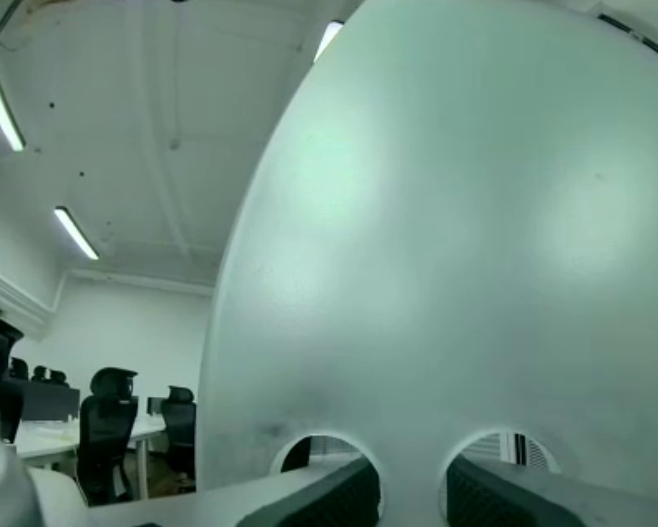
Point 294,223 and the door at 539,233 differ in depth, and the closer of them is the door at 539,233.
